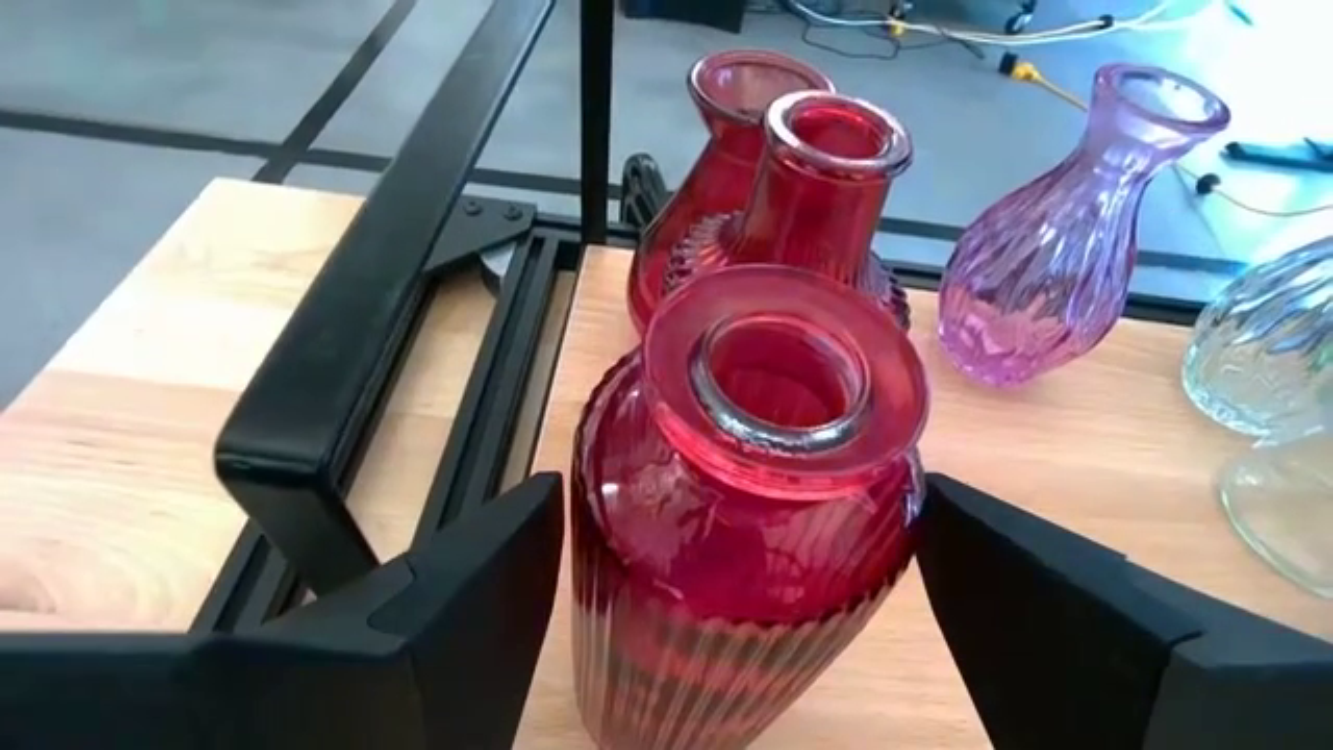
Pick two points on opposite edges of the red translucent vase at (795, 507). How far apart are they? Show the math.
True size ≈ 4.9 cm
Edge pixels: (573, 507), (919, 507)
Apparent size = 919 − 573 = 346 px
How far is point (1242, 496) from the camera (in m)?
0.244
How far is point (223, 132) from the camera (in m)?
1.779
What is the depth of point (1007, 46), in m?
2.506
